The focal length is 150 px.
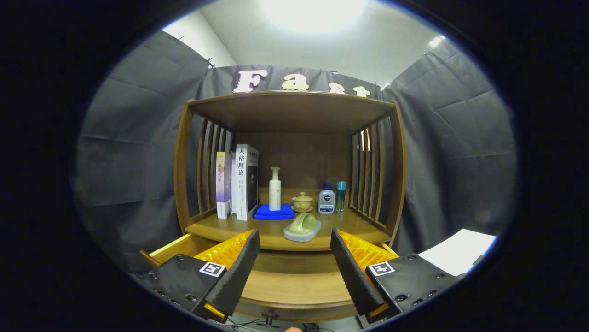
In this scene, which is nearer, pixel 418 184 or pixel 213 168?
pixel 213 168

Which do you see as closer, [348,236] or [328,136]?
[348,236]

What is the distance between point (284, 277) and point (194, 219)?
1.016 feet

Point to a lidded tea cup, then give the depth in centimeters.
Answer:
[302, 202], 53.5 centimeters

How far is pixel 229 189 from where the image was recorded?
0.463 meters

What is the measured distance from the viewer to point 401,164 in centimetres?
27.1

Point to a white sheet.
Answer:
[460,251]

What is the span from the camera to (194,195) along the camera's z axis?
2.602ft

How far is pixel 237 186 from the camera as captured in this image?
0.430m

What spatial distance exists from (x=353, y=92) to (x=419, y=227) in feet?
5.087

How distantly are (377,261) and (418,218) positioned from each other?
98.6cm

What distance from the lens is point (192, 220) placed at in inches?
13.00

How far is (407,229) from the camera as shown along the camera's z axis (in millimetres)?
774

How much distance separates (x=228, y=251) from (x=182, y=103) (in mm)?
1243

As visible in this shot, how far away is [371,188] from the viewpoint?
1.421ft

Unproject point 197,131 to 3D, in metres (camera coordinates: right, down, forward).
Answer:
(-0.674, -0.308, 0.804)

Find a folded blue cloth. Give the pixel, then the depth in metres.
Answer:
[280,214], 0.475 metres

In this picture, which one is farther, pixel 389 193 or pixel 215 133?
pixel 389 193

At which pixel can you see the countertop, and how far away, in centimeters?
(221, 228), 34.8 centimeters

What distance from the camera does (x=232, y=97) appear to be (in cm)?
29.3

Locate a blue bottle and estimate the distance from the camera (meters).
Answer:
[340, 196], 0.544 meters

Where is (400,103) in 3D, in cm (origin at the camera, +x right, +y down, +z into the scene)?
(94.0, -73.2, 101.5)

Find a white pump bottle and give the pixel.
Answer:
(275,189)
